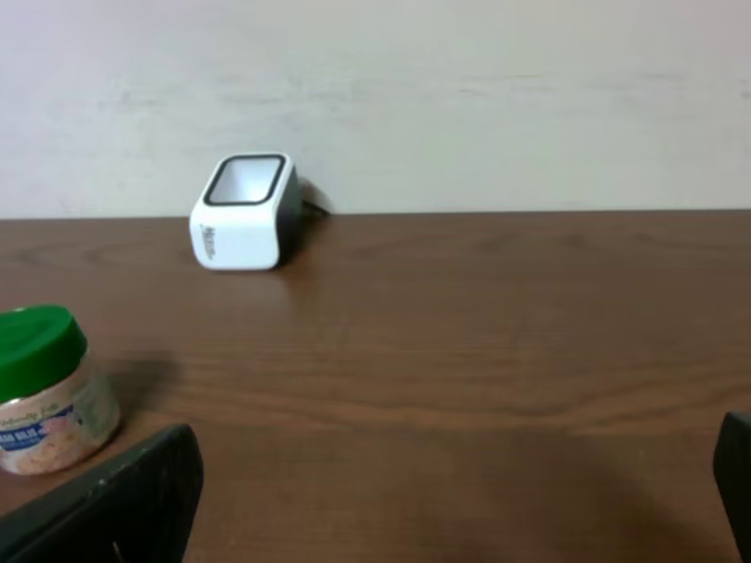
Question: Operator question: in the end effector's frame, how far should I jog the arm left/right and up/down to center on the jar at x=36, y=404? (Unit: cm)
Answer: 23.0 centimetres left, 10.7 centimetres down

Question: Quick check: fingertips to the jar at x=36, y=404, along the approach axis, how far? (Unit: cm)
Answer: about 15.1 centimetres

